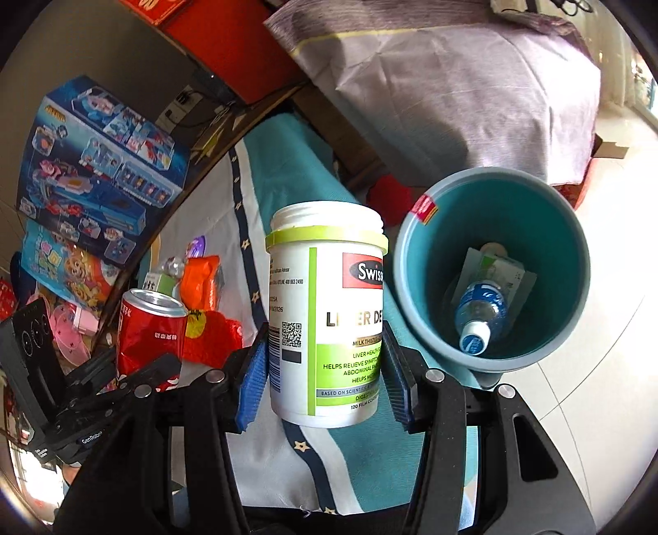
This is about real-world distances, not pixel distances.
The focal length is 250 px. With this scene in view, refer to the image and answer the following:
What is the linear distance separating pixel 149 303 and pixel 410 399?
16.8 centimetres

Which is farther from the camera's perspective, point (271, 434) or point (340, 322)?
point (271, 434)

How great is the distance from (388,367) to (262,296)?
0.225m

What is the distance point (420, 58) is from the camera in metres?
0.302

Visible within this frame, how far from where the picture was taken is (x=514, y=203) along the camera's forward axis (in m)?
0.259

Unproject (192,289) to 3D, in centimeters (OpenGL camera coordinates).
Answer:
(-18.5, -3.5, -31.7)

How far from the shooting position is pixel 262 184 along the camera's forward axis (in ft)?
1.268

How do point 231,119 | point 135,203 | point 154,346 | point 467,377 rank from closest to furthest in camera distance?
1. point 154,346
2. point 467,377
3. point 135,203
4. point 231,119

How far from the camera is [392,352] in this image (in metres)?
0.090

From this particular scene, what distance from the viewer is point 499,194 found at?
265 mm

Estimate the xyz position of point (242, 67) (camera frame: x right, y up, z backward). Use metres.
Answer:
(-0.200, 0.471, -0.443)

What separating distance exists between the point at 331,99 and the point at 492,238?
0.427m

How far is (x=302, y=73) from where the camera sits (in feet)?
1.571

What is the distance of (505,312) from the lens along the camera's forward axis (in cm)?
23.0

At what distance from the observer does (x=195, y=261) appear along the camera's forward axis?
0.332 metres

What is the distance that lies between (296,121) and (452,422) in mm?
603

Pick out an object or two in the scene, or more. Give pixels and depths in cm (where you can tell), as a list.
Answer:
- red can (146, 325): 13.9 cm
- teal bin (415, 264): 30.2 cm
- white supplement jar (327, 317): 8.4 cm
- water bottle (479, 315)

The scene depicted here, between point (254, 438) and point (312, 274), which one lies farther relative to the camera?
point (254, 438)
